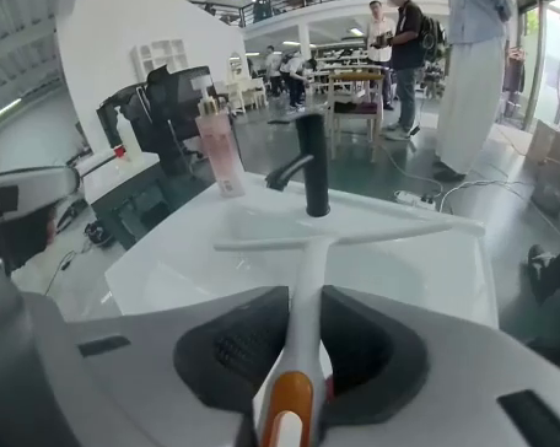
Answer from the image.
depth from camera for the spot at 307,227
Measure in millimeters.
324 millimeters
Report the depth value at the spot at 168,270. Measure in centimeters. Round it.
34 centimeters
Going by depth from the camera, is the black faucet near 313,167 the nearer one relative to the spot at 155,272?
yep
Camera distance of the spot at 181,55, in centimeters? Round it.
253 centimeters
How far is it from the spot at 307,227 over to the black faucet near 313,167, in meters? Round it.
0.11 meters
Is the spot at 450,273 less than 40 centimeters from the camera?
yep
